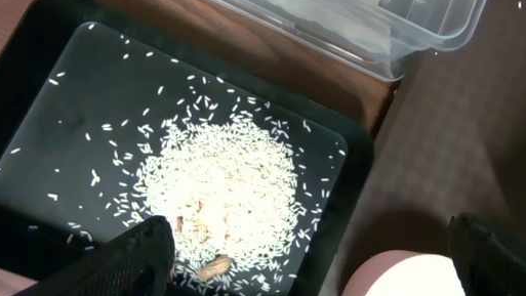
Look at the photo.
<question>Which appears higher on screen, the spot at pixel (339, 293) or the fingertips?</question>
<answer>The fingertips are higher in the picture.</answer>
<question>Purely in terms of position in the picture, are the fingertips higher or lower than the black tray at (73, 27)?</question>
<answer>In the picture, the fingertips appear lower than the black tray at (73, 27).</answer>
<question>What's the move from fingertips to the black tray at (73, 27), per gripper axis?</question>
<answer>Move the gripper 18.9 centimetres left, 1.9 centimetres up and 19.8 centimetres forward.</answer>
